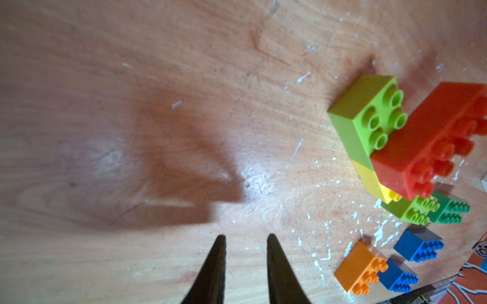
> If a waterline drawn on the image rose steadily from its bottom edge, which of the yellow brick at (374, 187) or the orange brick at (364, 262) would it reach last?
the yellow brick
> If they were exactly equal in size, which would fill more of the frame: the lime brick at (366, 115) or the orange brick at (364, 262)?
the lime brick
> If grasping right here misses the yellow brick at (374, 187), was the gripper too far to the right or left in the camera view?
left
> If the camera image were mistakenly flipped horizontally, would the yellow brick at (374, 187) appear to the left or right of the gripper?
left
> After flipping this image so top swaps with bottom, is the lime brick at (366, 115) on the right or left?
right
